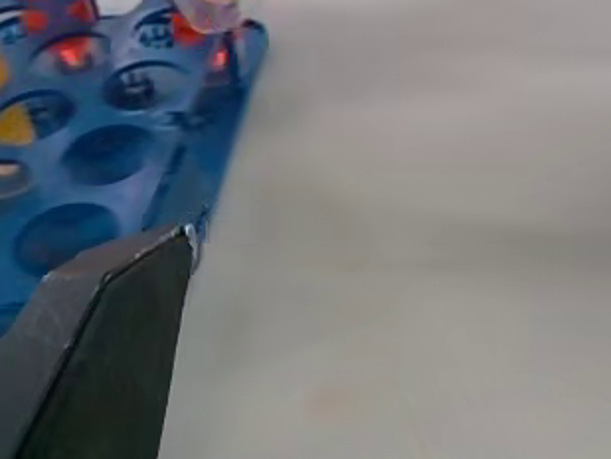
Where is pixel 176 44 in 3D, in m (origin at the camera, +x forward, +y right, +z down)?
(0.281, -0.045, -0.065)

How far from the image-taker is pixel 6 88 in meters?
0.269

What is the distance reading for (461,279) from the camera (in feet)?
0.789

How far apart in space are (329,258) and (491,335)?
2.37 inches

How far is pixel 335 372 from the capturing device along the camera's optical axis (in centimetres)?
22.5

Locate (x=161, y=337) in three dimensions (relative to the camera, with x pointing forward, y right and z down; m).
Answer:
(0.090, -0.016, 0.012)

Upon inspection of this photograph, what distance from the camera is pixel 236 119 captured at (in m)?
0.310

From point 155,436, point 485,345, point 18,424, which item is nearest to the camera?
point 18,424

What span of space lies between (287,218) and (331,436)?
8.7 centimetres

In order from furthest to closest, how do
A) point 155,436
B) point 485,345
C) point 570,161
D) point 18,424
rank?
1. point 570,161
2. point 485,345
3. point 155,436
4. point 18,424

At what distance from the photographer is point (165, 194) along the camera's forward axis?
0.770 ft

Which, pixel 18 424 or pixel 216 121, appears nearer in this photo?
pixel 18 424

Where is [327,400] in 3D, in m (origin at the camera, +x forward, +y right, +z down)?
(0.219, 0.006, 0.047)

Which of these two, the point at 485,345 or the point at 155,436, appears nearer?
the point at 155,436

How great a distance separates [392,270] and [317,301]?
2.6cm

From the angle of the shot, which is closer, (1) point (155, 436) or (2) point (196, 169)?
(1) point (155, 436)

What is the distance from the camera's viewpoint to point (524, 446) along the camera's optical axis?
0.654ft

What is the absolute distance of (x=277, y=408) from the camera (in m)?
0.220

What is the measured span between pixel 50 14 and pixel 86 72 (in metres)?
0.044

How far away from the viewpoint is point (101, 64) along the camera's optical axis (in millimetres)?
274

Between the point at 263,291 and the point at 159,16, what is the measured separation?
4.47 inches

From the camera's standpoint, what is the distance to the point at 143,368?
8.4 centimetres
